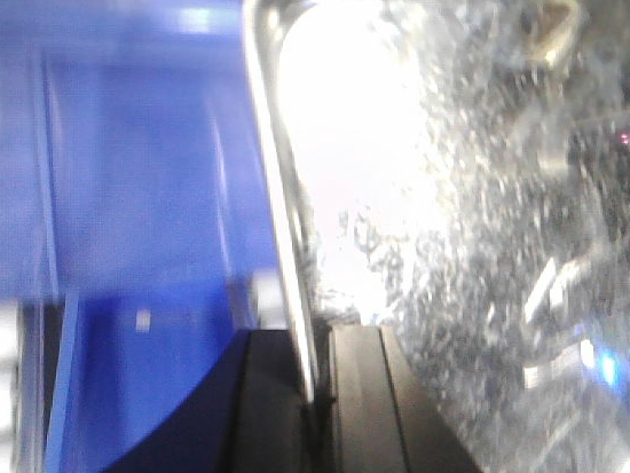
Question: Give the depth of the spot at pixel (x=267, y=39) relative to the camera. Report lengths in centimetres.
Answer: around 14.5 centimetres

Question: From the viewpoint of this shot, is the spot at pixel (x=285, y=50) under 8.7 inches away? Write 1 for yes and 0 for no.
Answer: 1

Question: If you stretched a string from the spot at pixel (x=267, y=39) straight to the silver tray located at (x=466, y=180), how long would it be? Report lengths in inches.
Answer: around 2.7 inches

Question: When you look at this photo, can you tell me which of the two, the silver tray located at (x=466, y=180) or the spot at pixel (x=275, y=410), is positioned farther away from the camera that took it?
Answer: the silver tray located at (x=466, y=180)

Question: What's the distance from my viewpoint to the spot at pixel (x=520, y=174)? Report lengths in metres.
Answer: around 0.168 metres

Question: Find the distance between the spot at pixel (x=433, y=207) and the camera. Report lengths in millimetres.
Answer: around 158 millimetres

